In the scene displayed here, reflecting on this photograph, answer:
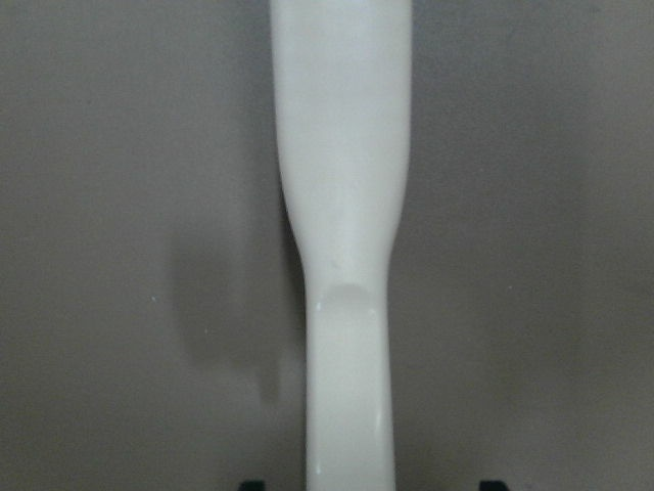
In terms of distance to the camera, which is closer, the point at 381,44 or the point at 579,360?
the point at 381,44

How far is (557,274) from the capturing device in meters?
0.193

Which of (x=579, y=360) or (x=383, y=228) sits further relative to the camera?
(x=579, y=360)

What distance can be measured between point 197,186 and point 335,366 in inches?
3.77

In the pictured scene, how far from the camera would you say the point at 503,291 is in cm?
19.4

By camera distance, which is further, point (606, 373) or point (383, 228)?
point (606, 373)

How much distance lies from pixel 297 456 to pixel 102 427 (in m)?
0.086

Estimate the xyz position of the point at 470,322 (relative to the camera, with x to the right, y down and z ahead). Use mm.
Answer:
(59, 33, 196)

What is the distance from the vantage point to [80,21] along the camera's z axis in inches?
7.35

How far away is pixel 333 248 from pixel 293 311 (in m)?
0.063

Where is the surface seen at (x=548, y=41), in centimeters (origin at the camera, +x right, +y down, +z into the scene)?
(8.5, -7.8, 18.2)

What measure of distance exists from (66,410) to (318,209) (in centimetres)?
15.3

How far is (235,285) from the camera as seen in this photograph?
197mm

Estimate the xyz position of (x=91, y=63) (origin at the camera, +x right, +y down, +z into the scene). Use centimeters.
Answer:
(-9.5, -7.2, 18.8)

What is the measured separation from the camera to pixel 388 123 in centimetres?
14.1

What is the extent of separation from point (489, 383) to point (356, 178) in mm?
114

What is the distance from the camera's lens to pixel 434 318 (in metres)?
0.196

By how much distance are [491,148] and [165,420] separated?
0.178 meters

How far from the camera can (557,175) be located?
188 millimetres

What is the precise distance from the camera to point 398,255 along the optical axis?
0.194 metres

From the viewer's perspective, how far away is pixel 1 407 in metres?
0.206
